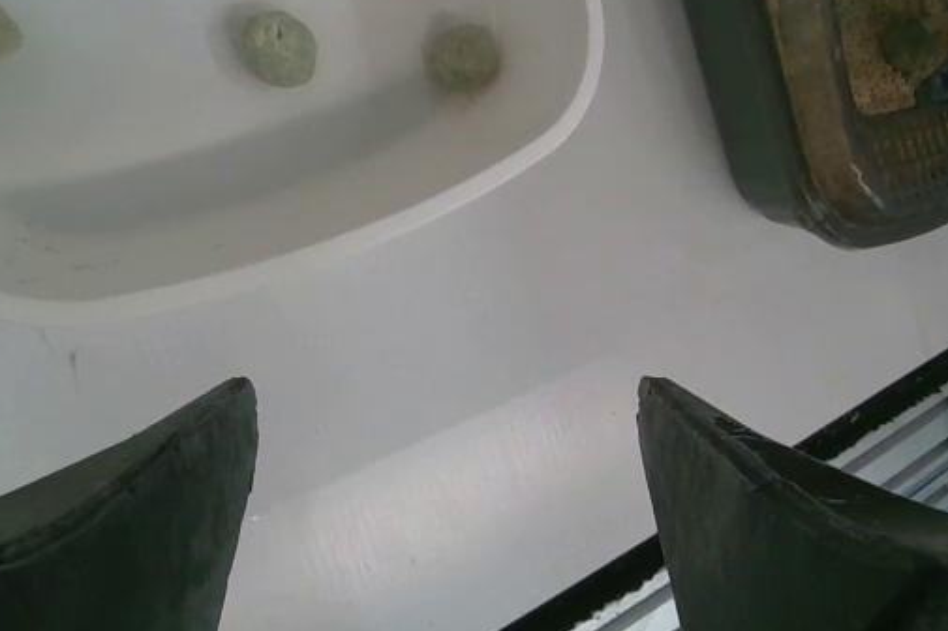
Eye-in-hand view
From the tips of the fingers, how far forward along the approach axis is the white tub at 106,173? (Unit: centimeters)
About 14.6 cm along the axis.
Should the hand be moved left or right to match up with the white tub?
Easy: left.
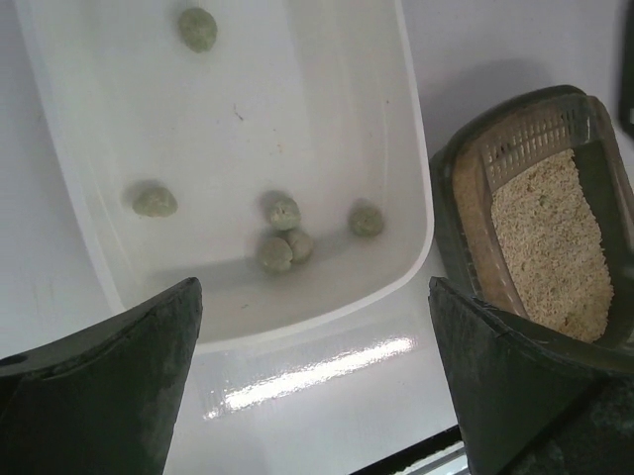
From the tips of the fingers, how far forward along the approach axis is the litter box at 300,108? (Unit: centimeters)
About 26.0 cm along the axis.
Should the hand be moved left or right to match up with the litter box at 300,108?
Easy: left.
